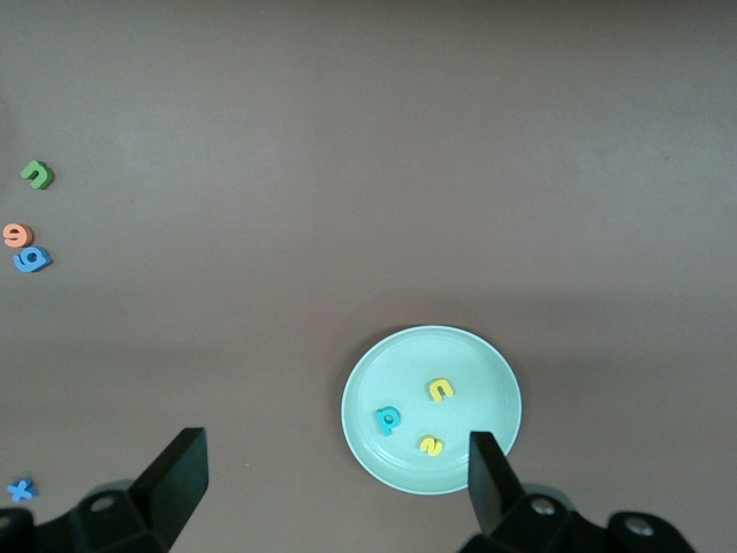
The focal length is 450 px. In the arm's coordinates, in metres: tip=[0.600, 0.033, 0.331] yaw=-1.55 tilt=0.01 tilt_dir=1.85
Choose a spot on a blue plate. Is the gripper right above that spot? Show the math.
Blue plate: pixel (431, 385)
Going straight down, the gripper lands at: (362, 296)
Offset right in the picture ~ 0.076 m
Offset up in the picture ~ -0.101 m
Picture right, in the arm's axes = (cos(yaw), sin(yaw)) = (cos(-1.55), sin(-1.55)) = (0.021, -1.000)
Picture up, in the arm's axes = (-sin(yaw), cos(yaw)) = (1.000, 0.021)
Move = offset right * picture right + offset up * picture up = 0.076 * (0.021, -1.000) + (-0.101) * (1.000, 0.021) = (-0.099, -0.078) m
New position = tip + move = (0.600, 0.033) + (-0.099, -0.078) = (0.501, -0.045) m
Length of the move = sqrt((-0.099)**2 + (-0.078)**2) = 0.126 m
Lined up (within 0.02 m)? 0.126 >= 0.02, so no
